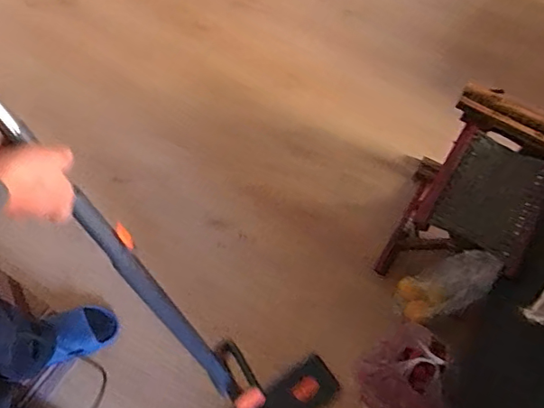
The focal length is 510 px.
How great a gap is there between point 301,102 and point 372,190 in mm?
355

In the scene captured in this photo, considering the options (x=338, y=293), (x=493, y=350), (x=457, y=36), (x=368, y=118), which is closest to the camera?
(x=493, y=350)

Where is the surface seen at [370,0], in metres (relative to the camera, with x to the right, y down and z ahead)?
(0.340, -0.705, 1.765)

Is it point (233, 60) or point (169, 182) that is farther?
point (233, 60)

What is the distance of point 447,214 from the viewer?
1.17 metres

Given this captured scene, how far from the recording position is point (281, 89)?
158.4cm

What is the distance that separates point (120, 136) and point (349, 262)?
2.482ft

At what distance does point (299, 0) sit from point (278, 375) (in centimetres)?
124.7

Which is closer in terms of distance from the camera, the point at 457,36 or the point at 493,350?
the point at 493,350

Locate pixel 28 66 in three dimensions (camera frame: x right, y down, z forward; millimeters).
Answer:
(-785, -443, 1607)

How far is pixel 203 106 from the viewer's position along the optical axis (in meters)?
1.54

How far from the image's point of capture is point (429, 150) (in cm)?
151.0

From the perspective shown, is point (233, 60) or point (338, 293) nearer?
point (338, 293)

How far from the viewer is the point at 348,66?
5.459 feet

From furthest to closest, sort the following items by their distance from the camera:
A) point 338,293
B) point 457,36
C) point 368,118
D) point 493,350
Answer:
point 457,36
point 368,118
point 338,293
point 493,350

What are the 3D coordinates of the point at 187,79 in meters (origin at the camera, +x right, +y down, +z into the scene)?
(-0.267, -0.390, 1.584)

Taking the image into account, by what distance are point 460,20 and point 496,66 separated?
20.5cm

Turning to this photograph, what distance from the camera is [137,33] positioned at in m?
1.68

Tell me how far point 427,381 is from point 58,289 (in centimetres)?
88.7

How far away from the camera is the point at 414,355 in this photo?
3.659 ft

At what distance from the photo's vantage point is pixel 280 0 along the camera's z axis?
1747 millimetres

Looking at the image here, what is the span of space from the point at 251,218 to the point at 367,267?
0.33 metres

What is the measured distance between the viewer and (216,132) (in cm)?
149.0
